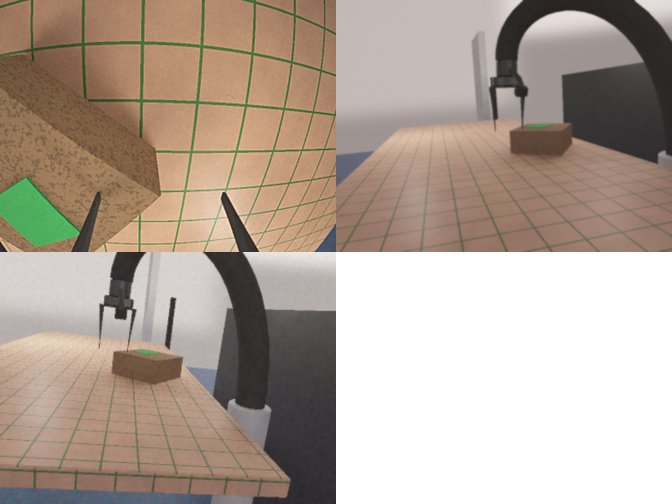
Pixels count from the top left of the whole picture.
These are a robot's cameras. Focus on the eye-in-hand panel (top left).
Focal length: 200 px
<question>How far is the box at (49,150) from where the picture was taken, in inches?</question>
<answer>That's 3.9 in.</answer>
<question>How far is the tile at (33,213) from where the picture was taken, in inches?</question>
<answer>That's 4.5 in.</answer>
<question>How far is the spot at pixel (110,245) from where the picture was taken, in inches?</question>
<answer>That's 8.9 in.</answer>
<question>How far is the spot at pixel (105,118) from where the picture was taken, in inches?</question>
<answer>That's 6.0 in.</answer>
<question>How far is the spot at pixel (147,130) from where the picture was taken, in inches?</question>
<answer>That's 6.8 in.</answer>
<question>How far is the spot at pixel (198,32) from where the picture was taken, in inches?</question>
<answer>That's 5.8 in.</answer>
